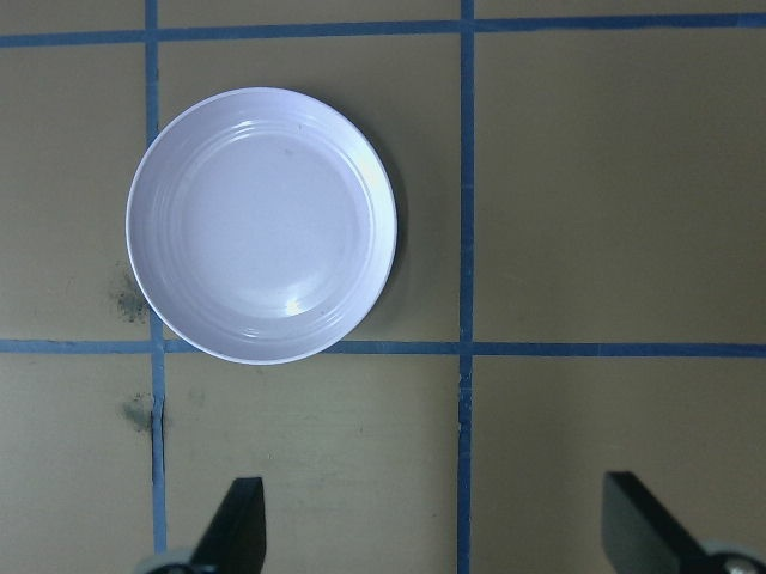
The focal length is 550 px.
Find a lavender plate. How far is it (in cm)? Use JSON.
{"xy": [261, 223], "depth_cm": 42.1}
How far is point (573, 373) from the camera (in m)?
0.413
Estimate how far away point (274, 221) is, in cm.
42.1
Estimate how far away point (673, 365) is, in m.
0.408
